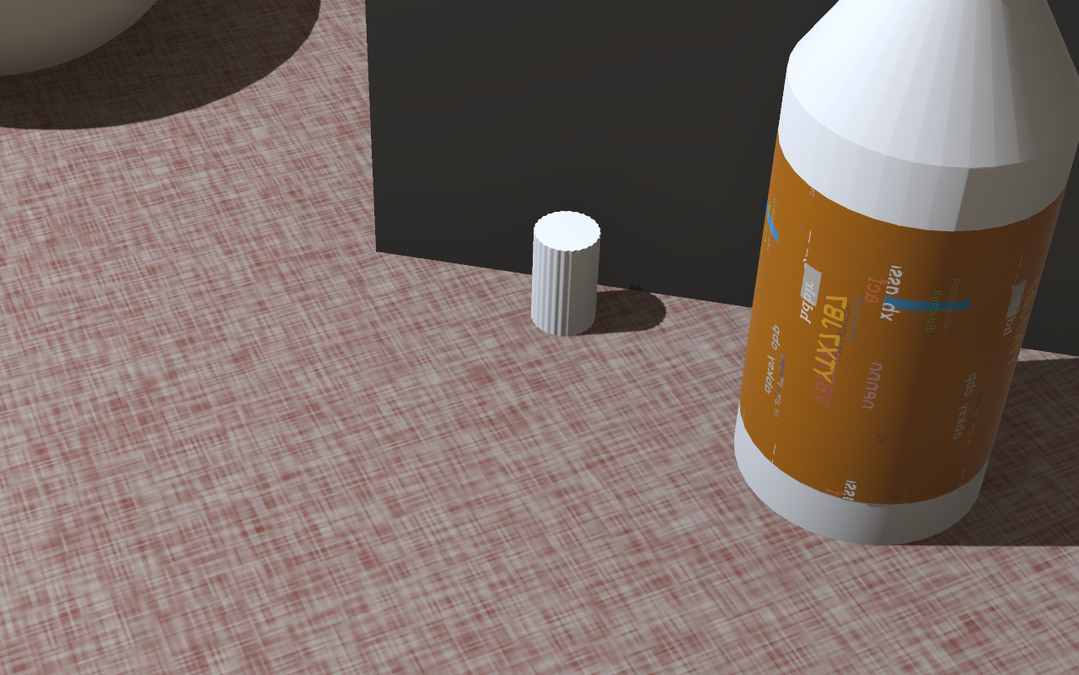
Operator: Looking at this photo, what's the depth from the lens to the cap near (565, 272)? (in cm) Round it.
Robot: The photo places the cap near (565, 272) at a depth of 47 cm.
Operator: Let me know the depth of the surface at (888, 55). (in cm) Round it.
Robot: From where the picture was taken, the surface at (888, 55) is about 35 cm away.
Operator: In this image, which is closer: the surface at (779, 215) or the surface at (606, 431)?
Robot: In this photo, of the surface at (779, 215) and the surface at (606, 431), the one closer to the camera is the surface at (779, 215).
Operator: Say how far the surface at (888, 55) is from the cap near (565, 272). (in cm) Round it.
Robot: The distance separating the surface at (888, 55) and the cap near (565, 272) is roughly 14 cm.
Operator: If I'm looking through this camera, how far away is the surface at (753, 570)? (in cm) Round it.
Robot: The estimated depth of the surface at (753, 570) from the camera is 42 cm.
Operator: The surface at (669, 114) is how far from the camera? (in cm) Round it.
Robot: The scene depth at the surface at (669, 114) is 46 cm.
